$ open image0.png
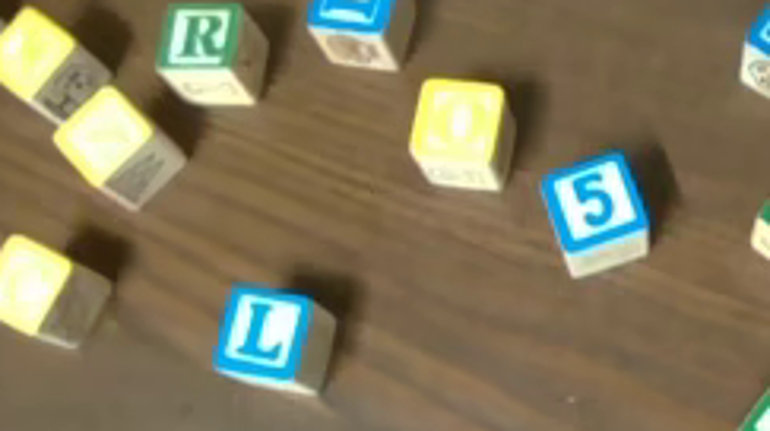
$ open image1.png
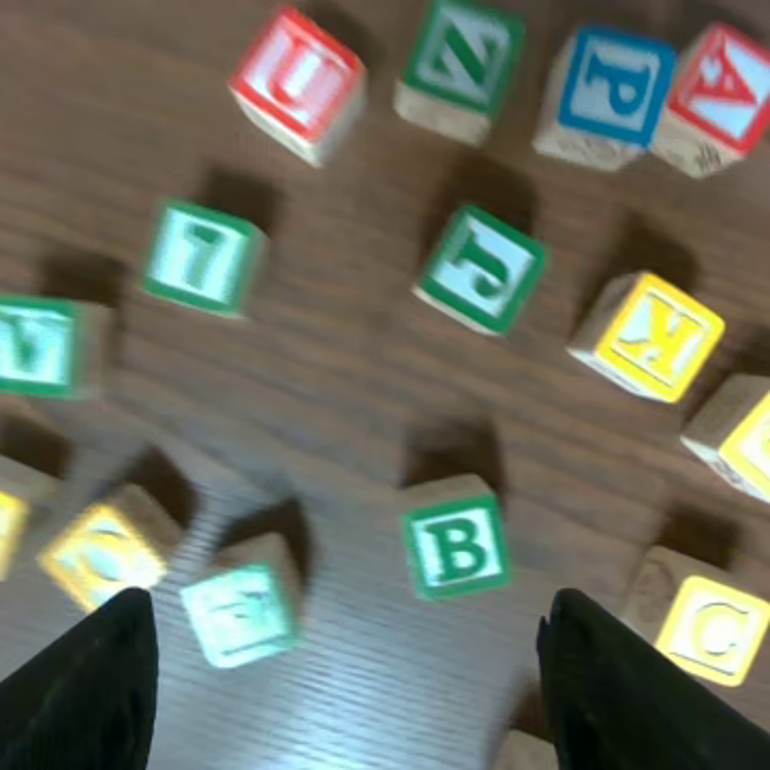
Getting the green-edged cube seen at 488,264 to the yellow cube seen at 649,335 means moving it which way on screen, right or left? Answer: right
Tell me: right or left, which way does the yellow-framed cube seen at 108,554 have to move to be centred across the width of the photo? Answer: right
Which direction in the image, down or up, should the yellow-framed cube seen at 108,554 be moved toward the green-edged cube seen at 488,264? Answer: up
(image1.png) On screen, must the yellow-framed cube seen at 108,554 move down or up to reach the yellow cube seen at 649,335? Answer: up
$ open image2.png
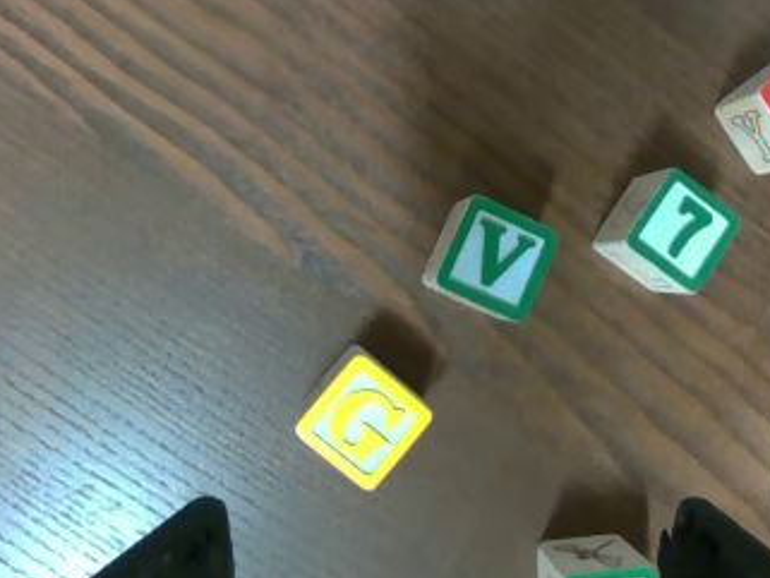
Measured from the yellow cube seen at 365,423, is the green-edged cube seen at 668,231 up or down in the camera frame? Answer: up
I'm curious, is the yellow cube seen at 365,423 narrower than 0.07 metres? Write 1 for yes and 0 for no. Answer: 1
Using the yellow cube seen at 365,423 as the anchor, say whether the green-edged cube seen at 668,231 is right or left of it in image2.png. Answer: right
